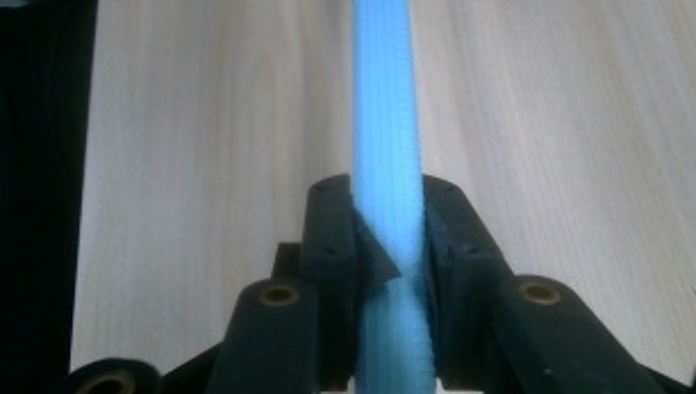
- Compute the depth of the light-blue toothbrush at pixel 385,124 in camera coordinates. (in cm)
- 8.0 cm
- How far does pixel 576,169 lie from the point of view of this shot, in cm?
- 16.1 cm
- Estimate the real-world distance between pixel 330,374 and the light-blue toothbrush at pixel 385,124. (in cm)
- 4.0 cm
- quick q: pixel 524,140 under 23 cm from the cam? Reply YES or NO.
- YES
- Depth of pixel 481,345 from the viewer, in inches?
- 2.9 in
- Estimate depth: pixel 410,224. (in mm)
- 79 mm
